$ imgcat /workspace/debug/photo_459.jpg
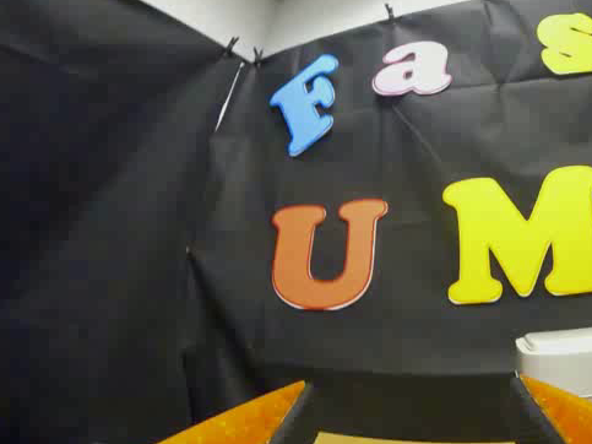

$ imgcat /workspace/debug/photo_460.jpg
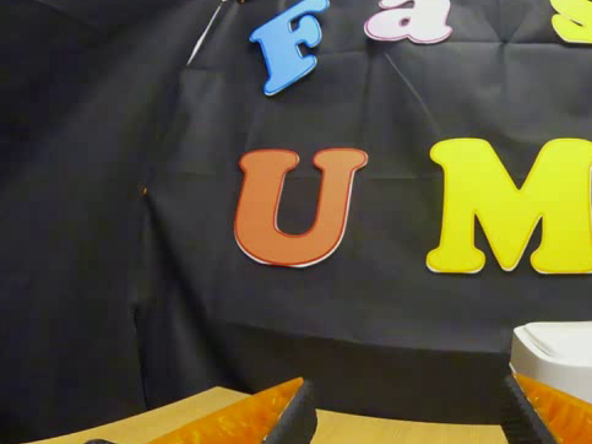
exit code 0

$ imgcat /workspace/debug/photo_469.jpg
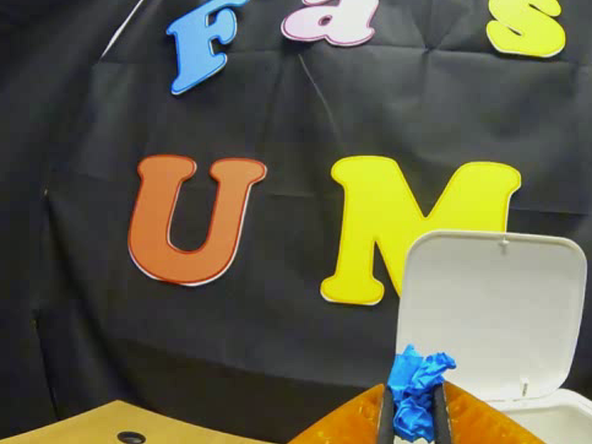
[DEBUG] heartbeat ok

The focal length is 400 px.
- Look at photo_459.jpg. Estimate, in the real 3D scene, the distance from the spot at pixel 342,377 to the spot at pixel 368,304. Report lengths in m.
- Between the spot at pixel 342,377 and the spot at pixel 368,304, the distance is 0.178 metres.
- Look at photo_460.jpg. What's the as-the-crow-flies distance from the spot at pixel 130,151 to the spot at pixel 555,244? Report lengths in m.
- The spot at pixel 555,244 lies at a distance from the spot at pixel 130,151 of about 0.925 metres.
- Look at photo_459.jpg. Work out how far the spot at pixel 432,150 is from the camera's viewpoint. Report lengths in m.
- Measured from the camera, the spot at pixel 432,150 is 0.798 metres away.
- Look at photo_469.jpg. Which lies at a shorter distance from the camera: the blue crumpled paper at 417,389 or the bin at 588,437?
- When the blue crumpled paper at 417,389 and the bin at 588,437 are compared by distance to the camera, the closer is the blue crumpled paper.
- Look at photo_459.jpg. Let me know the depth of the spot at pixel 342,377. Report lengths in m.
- The spot at pixel 342,377 appears at a camera distance of 0.733 metres.
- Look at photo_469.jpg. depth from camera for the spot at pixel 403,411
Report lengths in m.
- By my estimate, the spot at pixel 403,411 is 0.118 metres from the camera.
